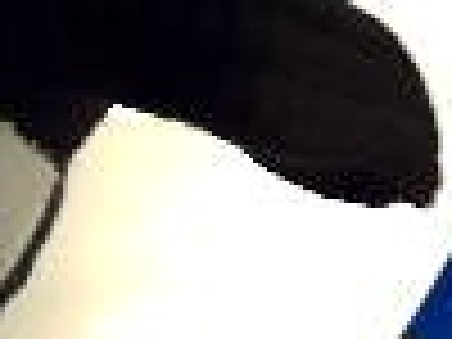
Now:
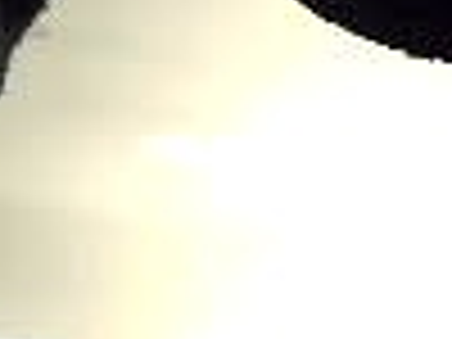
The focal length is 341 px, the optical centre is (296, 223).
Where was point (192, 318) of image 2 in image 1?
out of view
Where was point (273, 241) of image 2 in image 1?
out of view
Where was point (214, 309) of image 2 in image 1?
out of view
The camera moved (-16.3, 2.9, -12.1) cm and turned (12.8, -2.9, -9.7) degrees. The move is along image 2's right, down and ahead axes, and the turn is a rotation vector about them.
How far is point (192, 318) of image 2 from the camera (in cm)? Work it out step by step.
Same point in image 1: out of view, so can't triangulate
Depth by eye ≈ 12.2 cm
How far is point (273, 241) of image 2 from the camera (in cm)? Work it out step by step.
Same point in image 1: out of view, so can't triangulate
Depth by eye ≈ 12.6 cm
